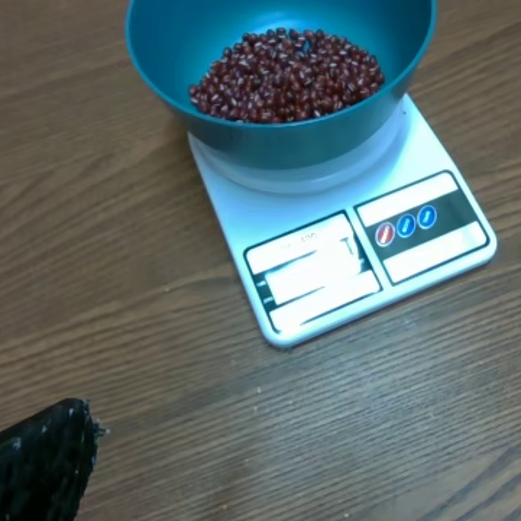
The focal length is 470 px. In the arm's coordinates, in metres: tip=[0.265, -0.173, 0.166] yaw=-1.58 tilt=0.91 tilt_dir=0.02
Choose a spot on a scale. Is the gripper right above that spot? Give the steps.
Scale: pixel (356, 229)
Spot straight below the gripper: (331, 468)
Gap right in the picture ≈ 0.015 m
Gap up in the picture ≈ 0.133 m
Picture right, in the arm's axes = (cos(yaw), sin(yaw)) = (cos(-1.58), sin(-1.58)) = (-0.009, -1.000)
Picture up, in the arm's axes = (-sin(yaw), cos(yaw)) = (1.000, -0.009)
Move = gap right × picture right + gap up × picture up = 0.015 × (-0.009, -1.000) + 0.133 × (1.000, -0.009) = (0.133, -0.016) m
New position = tip + move = (0.265, -0.173) + (0.133, -0.016) = (0.398, -0.189) m
Length of the move = √(0.133² + (-0.016)²) = 0.134 m
Lined up (within 0.02 m)? 0.134 ≥ 0.02, so no
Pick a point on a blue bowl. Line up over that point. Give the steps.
Blue bowl: pixel (180, 31)
Spot straight below the gripper: (331, 468)
Gap right in the picture ≈ -0.094 m
Gap up in the picture ≈ 0.242 m
Picture right, in the arm's axes = (cos(yaw), sin(yaw)) = (cos(-1.58), sin(-1.58)) = (-0.009, -1.000)
Picture up, in the arm's axes = (-sin(yaw), cos(yaw)) = (1.000, -0.009)
Move = gap right × picture right + gap up × picture up = -0.094 × (-0.009, -1.000) + 0.242 × (1.000, -0.009) = (0.243, 0.092) m
New position = tip + move = (0.265, -0.173) + (0.243, 0.092) = (0.508, -0.081) m
Length of the move = √(0.243² + 0.092²) = 0.260 m
Lined up already (within 0.02 m)? 0.260 ≥ 0.02, so no
